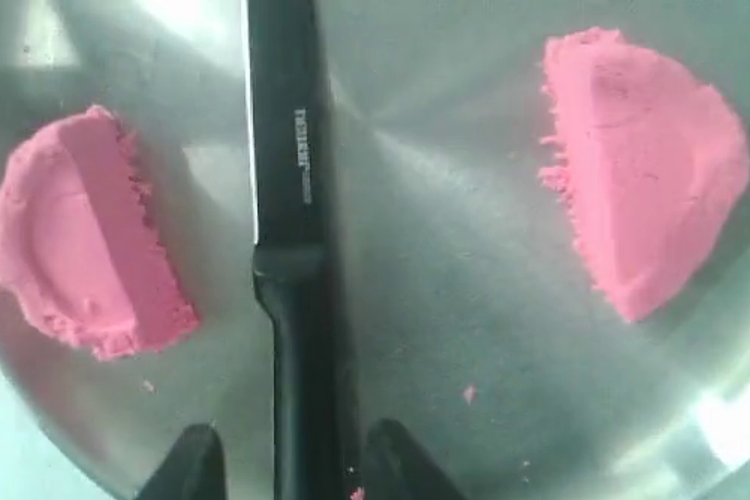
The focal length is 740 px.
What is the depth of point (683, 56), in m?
0.183
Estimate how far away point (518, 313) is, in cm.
20.0
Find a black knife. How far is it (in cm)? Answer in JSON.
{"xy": [280, 38], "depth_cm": 20.1}
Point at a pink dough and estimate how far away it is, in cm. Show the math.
Location: (653, 172)
Edge pixels: (582, 31), (699, 266)
Apparent span = √((699 − 582)² + (266 − 31)²) = 263 px
Real span ≈ 6.1 cm
Distance from the camera = focal length × real span ÷ apparent span = 740 × 6.1 ÷ 263 = 17.2 cm
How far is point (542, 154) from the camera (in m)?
0.195
